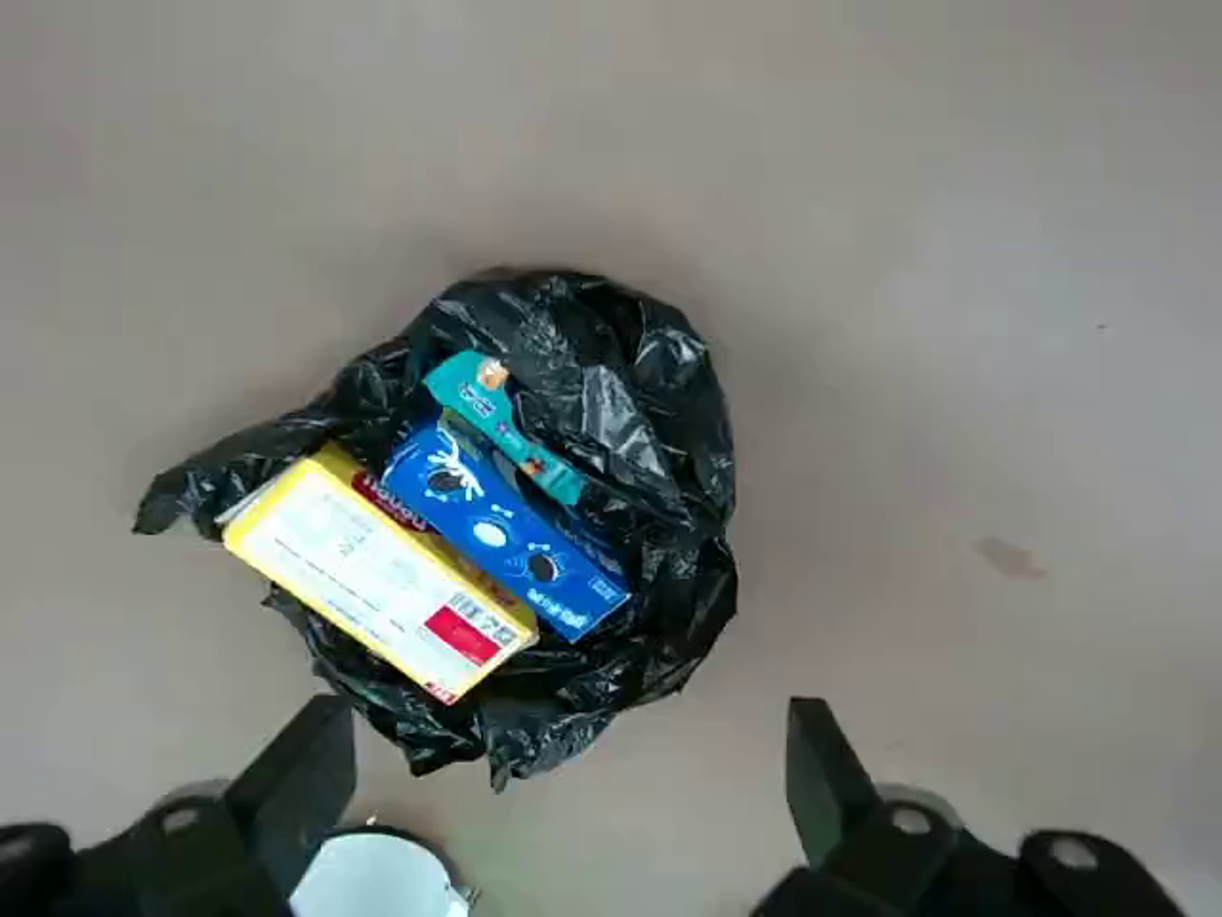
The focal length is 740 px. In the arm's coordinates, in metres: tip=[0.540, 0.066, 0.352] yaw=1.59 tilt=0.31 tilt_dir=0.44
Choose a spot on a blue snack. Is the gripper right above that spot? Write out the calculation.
Blue snack: at (501, 530)
Where the gripper would land: (540, 367)
Offset right in the image ≈ -0.031 m
Offset up in the image ≈ -0.113 m
Image right, in the arm's axes = (cos(yaw), sin(yaw)) = (cos(1.59), sin(1.59)) = (-0.019, 1.000)
Image up, in the arm's axes = (-sin(yaw), cos(yaw)) = (-1.000, -0.019)
Move = offset right × image right + offset up × image up = -0.031 × (-0.019, 1.000) + (-0.113) × (-1.000, -0.019) = (0.114, -0.029) m
Target = tip + move = (0.540, 0.066) + (0.114, -0.029) = (0.654, 0.037) m
Length of the move = √(0.114² + (-0.029)²) = 0.118 m
Lined up (within 0.02 m)? 0.118 ≥ 0.02, so no
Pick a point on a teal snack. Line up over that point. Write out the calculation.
Teal snack: at (501, 426)
Where the gripper would land: (540, 367)
Offset right in the image ≈ -0.026 m
Offset up in the image ≈ -0.047 m
Image right, in the arm's axes = (cos(yaw), sin(yaw)) = (cos(1.59), sin(1.59)) = (-0.019, 1.000)
Image up, in the arm's axes = (-sin(yaw), cos(yaw)) = (-1.000, -0.019)
Move = offset right × image right + offset up × image up = -0.026 × (-0.019, 1.000) + (-0.047) × (-1.000, -0.019) = (0.047, -0.025) m
Target = tip + move = (0.540, 0.066) + (0.047, -0.025) = (0.587, 0.041) m
Length of the move = √(0.047² + (-0.025)²) = 0.053 m
Lined up to begin with (within 0.02 m)? 0.053 ≥ 0.02, so no
